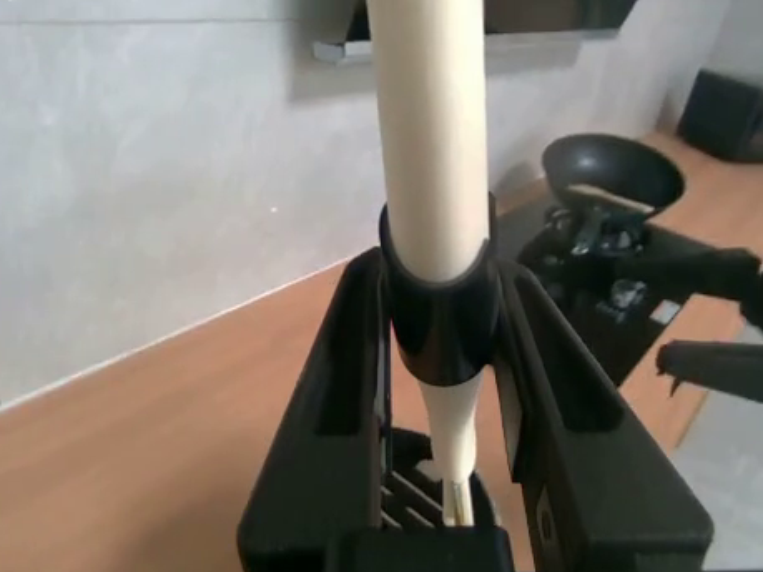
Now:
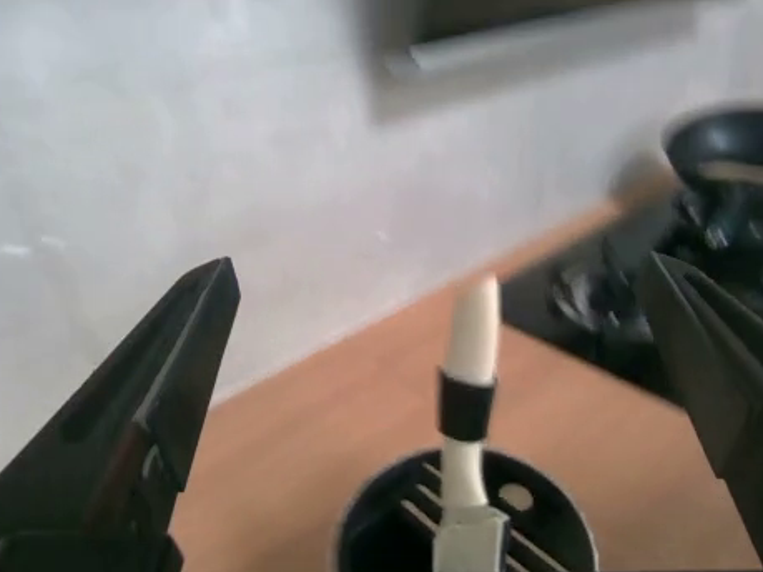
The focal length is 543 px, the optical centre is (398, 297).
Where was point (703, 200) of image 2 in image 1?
[570, 217]
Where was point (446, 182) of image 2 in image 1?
[349, 167]
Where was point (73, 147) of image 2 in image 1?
out of view
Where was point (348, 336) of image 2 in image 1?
[239, 310]
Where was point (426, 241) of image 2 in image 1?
[323, 223]
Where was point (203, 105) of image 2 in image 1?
[116, 55]
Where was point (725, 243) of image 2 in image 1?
[585, 257]
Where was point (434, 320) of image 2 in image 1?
[326, 301]
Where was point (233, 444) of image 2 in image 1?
[118, 417]
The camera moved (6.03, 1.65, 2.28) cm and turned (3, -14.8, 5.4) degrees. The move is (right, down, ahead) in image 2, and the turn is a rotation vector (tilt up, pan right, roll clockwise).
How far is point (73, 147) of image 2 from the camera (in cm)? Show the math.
Match in image 1: out of view, so can't triangulate
Depth ≈ 54.4 cm
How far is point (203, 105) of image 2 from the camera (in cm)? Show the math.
Match in image 1: (116, 55)
Lens distortion: small
With the camera's turn undone = (116, 55) rotated by (-3, 14.8, -5.4) degrees = (262, 127)
Parallax in x = 262 − 203 = 59 px
Pixels from centre = 262 − 398 = -136 px
Depth = (focal length × move right − pixels from centre × move ahead) ÷ parallax = (543 × 6.03 − (-136) × 2.28) ÷ 59 = (3274.29 − (-310.08)) ÷ 59 = 3584.37 ÷ 59 = 60.8 cm
